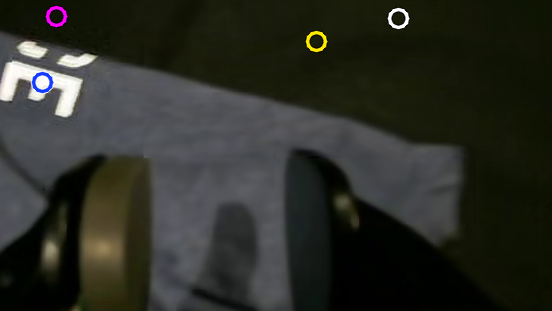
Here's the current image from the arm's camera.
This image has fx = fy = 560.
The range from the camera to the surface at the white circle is 11.5 inches.
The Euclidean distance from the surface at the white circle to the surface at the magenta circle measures 6.6 inches.
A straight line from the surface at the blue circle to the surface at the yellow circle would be 5.2 inches long.
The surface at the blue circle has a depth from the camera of 10.1 inches.
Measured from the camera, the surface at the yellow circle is 11.2 inches away.
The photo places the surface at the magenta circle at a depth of 10.7 inches.
